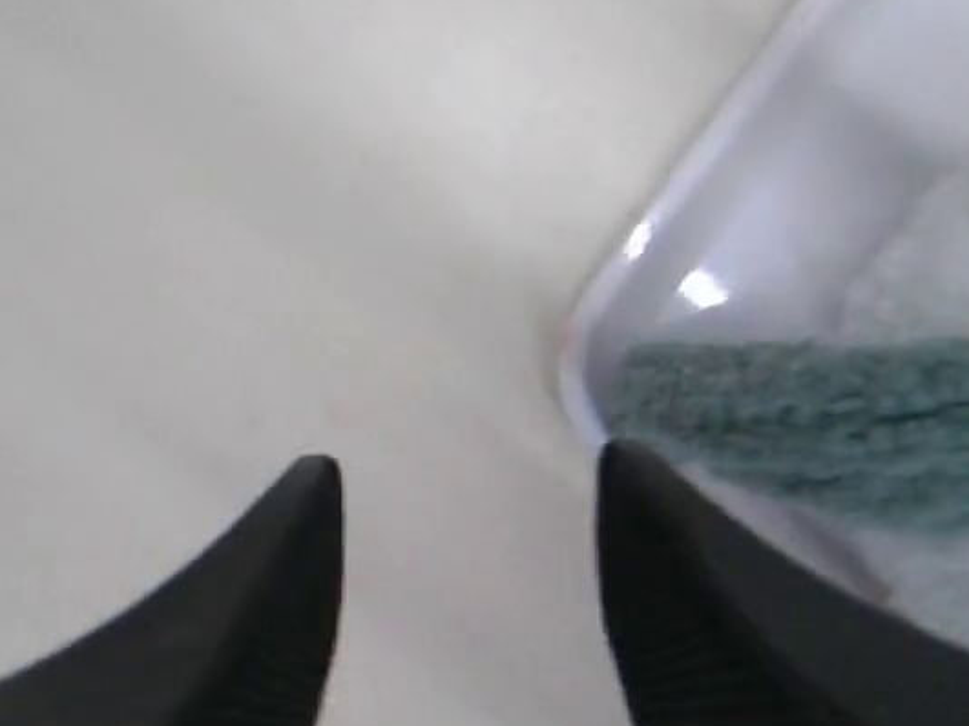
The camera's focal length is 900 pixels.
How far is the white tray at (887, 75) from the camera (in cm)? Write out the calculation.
Physical size ≈ 5.1 cm
Edges: (721, 112), (886, 234)
Size in pixels = √((886 - 721)² + (234 - 112)²) = 205 px
Distance from the camera = focal length × physical size / size in pixels = 900 × 5.1 / 205 = 22.4 cm
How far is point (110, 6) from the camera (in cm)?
25.9
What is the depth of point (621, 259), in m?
0.235
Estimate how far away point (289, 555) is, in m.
0.090
